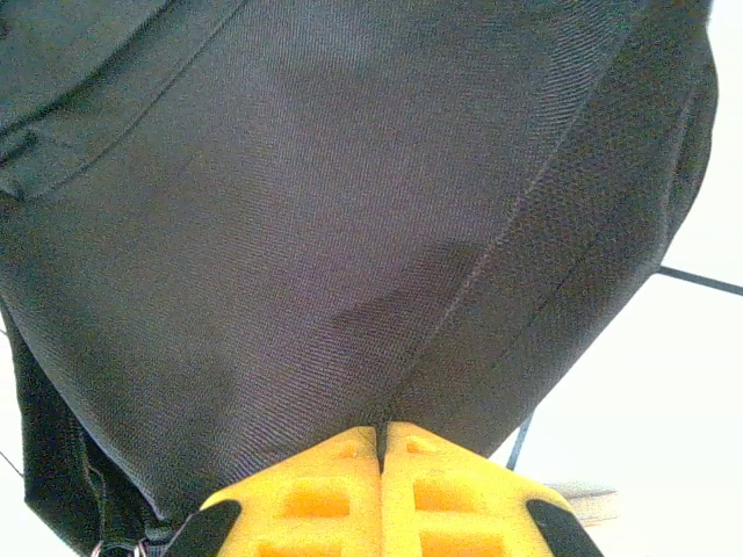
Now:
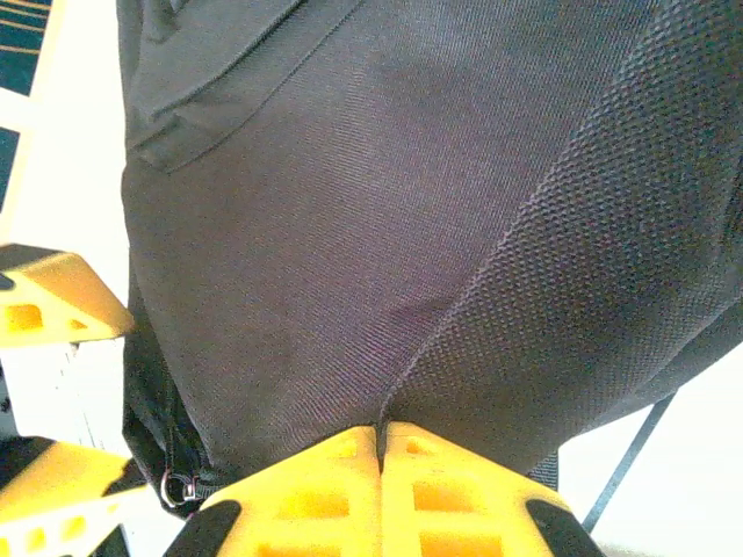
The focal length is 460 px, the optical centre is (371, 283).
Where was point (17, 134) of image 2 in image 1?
out of view
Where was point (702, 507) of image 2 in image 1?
[592, 430]
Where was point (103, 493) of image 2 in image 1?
out of view
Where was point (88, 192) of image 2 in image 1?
out of view
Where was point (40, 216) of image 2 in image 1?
out of view
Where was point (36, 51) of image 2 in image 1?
out of view
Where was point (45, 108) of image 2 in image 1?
out of view
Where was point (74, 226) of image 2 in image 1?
out of view
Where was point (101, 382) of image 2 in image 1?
out of view
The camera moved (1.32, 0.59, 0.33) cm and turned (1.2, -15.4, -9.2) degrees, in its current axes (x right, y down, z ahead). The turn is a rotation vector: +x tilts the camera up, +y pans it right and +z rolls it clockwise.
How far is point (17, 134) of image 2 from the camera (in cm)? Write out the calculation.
Same point in image 1: out of view, so can't triangulate
Depth ≈ 53.4 cm
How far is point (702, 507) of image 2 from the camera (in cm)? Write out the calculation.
Same point in image 1: (592, 430)
Lens distortion: small
Corrected for the turn = (592, 430) rotated by (-1.2, 15.4, 9.2) degrees = (739, 521)
Shift in x = 739 - 702 = 37 px
Pixels from centre = 739 - 371 = 368 px
Depth = (focal length × move right - pixels from centre × move ahead) / shift = (460 × 1.32 - 368 × 0.33) / 37 = (607.2 - 121.44) / 37 = 485.76 / 37 = 13.1 cm
